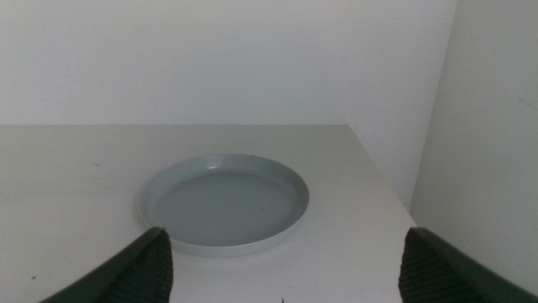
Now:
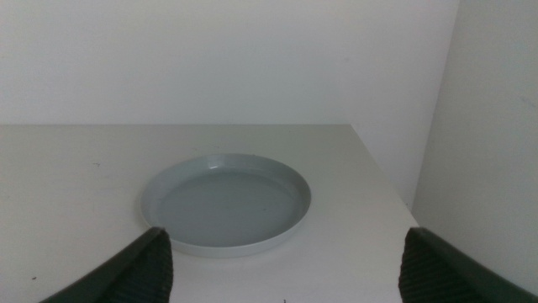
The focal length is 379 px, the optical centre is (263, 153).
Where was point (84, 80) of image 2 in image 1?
[83, 81]
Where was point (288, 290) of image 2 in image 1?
[287, 289]
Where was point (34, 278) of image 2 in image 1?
[33, 277]
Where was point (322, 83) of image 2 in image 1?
[320, 84]
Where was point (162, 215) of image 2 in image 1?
[161, 215]
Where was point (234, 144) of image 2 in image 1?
[232, 144]
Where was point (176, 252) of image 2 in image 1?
[175, 251]
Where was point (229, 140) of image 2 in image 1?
[227, 141]
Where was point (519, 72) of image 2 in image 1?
[516, 73]
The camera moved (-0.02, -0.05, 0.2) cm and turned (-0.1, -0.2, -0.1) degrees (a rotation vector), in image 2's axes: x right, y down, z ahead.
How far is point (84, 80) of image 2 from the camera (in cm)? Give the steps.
Match in image 1: (83, 81)
Lens distortion: small
With the camera's turn undone = (83, 81) rotated by (0.1, 0.2, 0.1) degrees = (85, 80)
Parallax in x = 85 - 84 = 1 px, too small to triangulate
Depth ≈ 59.7 cm
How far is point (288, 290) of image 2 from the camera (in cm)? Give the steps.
Match in image 1: (287, 289)
Lens distortion: small
With the camera's turn undone = (287, 289) rotated by (0.1, 0.2, 0.1) degrees = (288, 288)
Parallax in y = 288 - 290 = -2 px, too small to triangulate
Depth ≈ 32.1 cm
